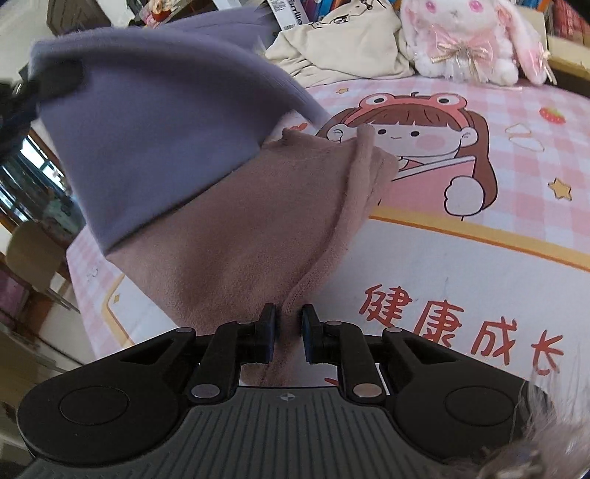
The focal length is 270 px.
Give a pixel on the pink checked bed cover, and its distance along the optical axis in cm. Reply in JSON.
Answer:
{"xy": [461, 258], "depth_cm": 15.0}

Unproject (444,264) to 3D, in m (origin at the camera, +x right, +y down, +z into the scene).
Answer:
(0.101, 0.012, 0.154)

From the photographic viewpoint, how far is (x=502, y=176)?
168 millimetres

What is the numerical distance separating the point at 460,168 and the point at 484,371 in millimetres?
193

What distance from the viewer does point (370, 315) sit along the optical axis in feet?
0.515

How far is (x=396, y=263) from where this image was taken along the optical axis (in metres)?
0.170

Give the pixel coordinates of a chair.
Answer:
(33, 254)

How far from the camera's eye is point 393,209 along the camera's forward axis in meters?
0.197

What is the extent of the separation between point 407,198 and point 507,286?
102 mm

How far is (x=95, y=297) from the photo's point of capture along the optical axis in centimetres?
30.7

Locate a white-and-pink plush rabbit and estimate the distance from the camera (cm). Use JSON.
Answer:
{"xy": [465, 41], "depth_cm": 21.4}

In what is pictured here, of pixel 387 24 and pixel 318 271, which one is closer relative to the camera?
pixel 318 271

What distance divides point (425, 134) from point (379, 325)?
197 mm

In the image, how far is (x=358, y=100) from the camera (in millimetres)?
326

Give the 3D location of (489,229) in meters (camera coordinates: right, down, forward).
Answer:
(0.139, -0.011, 0.151)

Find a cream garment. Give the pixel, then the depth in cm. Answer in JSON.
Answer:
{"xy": [343, 52], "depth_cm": 36.9}

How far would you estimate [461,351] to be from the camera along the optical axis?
119 mm

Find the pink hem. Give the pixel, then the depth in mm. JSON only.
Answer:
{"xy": [317, 273], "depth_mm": 157}

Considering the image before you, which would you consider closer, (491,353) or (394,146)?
(491,353)

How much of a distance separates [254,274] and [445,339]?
0.117 metres

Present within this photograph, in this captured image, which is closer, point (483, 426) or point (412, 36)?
point (483, 426)

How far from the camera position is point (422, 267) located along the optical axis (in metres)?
0.160
